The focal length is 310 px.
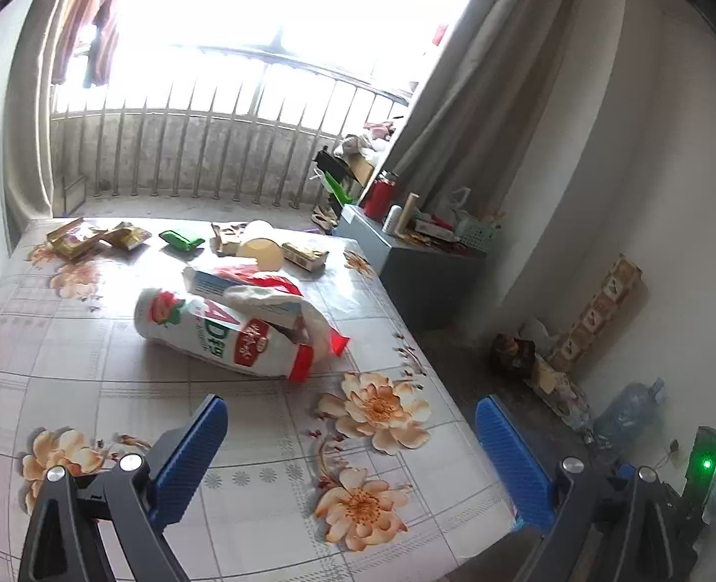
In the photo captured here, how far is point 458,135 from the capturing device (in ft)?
3.750

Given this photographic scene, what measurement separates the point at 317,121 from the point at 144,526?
220.7cm

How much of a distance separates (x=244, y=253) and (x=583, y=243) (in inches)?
65.44

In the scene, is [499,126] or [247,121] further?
[247,121]

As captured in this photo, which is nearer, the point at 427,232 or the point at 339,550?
the point at 339,550

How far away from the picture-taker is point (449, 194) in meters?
1.273

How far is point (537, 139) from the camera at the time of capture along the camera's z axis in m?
1.129

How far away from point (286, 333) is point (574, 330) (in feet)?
5.053

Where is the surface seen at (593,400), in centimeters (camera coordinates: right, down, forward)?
(133.3, 57.5, 127.2)

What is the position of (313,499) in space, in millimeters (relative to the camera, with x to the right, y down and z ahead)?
(-37, 176, 217)

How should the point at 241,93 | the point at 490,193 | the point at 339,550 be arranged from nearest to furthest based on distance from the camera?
the point at 339,550, the point at 490,193, the point at 241,93

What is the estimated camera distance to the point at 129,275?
358mm

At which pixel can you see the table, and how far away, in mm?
(97, 358), 236 mm

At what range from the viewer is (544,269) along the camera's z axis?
129.7cm

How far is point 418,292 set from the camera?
1175mm

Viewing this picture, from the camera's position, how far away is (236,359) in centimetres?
27.7

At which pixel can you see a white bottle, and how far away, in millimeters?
[220, 336], 273 millimeters

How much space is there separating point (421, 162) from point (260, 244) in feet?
3.240

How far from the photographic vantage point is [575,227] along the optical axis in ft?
3.969
